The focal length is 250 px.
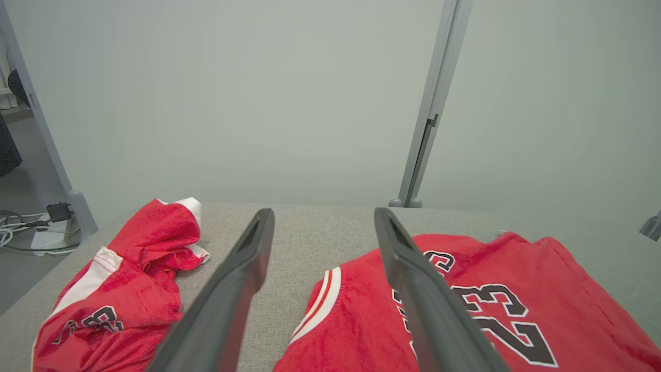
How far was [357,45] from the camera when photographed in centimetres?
58.6

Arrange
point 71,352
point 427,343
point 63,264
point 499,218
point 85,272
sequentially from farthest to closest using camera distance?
point 499,218 → point 63,264 → point 85,272 → point 71,352 → point 427,343

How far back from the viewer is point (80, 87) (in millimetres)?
569

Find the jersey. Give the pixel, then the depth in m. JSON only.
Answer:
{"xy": [361, 321], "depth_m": 0.223}

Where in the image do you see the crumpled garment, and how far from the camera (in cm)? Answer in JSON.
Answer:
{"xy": [139, 268], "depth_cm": 25.1}

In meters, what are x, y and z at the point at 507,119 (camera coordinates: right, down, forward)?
(0.496, -0.220, 0.698)

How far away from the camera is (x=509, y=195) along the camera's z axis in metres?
0.817

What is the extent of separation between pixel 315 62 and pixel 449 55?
1.089 ft

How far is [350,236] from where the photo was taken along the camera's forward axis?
39.3cm

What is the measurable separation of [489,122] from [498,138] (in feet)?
0.203

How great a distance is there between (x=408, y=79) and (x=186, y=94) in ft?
1.798

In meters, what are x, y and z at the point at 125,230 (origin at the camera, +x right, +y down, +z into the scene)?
(-0.251, 0.040, 0.301)

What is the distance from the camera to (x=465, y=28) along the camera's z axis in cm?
58.8

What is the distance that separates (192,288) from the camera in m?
0.281

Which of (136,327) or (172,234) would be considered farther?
(172,234)

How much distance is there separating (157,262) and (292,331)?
0.553 feet

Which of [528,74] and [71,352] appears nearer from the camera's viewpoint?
[71,352]

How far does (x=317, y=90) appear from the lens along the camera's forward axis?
625mm

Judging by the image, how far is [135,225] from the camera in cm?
30.5
